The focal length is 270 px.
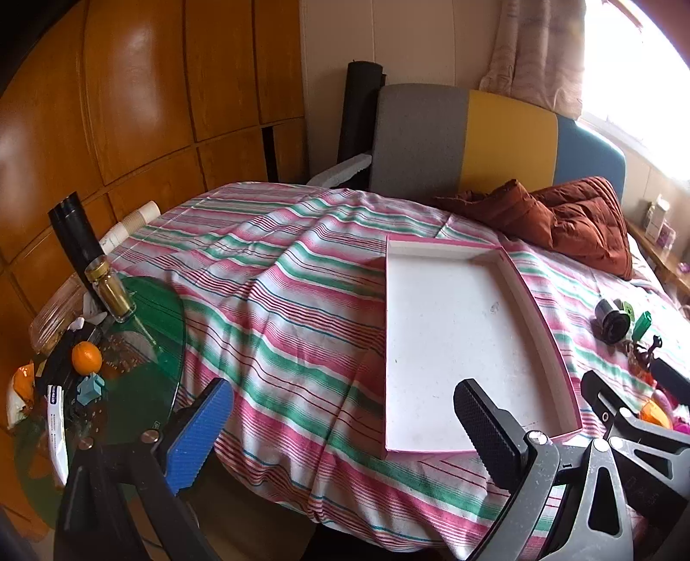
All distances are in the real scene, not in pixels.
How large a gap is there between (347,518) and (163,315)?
33.8cm

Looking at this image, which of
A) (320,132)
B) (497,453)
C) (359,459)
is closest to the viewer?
(497,453)

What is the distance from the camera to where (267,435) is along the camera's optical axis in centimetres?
19.8

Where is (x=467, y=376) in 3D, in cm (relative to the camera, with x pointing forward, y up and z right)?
(23.2, -7.3, 12.2)

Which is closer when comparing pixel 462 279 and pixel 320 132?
pixel 462 279

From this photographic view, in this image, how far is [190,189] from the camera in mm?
788

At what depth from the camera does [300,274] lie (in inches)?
14.63

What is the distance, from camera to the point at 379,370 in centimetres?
23.9

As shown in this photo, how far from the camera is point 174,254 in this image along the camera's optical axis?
1.359ft

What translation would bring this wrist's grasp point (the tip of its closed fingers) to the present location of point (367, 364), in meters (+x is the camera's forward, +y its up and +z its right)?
(0.114, -0.024, 0.023)

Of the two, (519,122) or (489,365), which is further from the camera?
(519,122)

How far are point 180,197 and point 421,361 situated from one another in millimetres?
938

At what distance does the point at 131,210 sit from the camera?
0.595 meters

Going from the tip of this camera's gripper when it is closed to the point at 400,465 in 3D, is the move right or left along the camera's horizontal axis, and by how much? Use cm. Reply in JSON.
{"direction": "right", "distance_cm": 4.5}

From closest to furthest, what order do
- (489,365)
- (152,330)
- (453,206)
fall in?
(489,365) < (152,330) < (453,206)

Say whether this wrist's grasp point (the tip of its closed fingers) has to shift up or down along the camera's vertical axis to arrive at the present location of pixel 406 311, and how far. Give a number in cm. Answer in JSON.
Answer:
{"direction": "up", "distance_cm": 2.3}

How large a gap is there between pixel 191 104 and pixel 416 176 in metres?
0.919

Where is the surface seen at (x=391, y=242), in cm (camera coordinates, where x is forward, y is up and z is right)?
(37.6, 8.6, 7.1)

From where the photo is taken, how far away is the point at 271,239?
44.9cm

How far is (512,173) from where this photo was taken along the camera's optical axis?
0.765 metres

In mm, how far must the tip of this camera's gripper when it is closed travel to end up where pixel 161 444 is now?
92

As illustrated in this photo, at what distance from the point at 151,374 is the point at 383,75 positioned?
1.371 metres

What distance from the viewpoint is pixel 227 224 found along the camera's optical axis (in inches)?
20.56

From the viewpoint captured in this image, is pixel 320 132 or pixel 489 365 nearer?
pixel 489 365

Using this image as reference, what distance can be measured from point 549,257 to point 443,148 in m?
0.679

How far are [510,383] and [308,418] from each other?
0.199 meters

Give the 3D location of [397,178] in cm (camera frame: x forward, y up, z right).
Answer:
(100.2, 50.9, 22.6)
